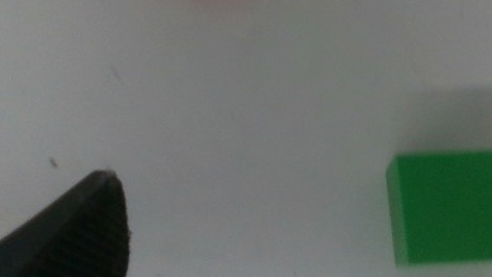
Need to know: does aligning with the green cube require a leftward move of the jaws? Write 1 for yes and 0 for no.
0
